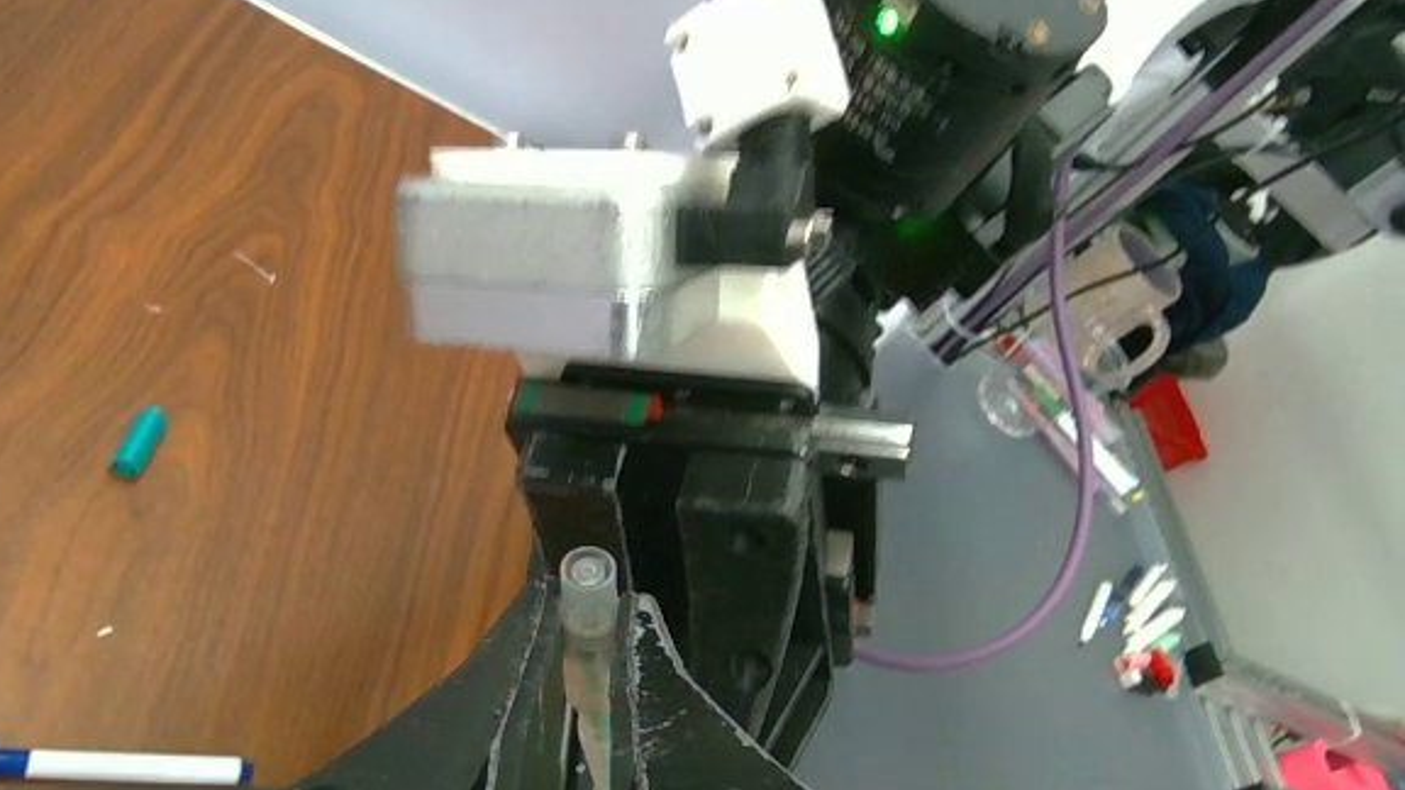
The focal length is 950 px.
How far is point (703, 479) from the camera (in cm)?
16.9
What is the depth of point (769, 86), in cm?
12.5
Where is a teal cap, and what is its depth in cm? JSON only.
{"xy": [137, 440], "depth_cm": 39.3}
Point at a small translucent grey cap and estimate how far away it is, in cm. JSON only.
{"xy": [584, 586], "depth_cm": 13.1}
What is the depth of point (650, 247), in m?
0.13
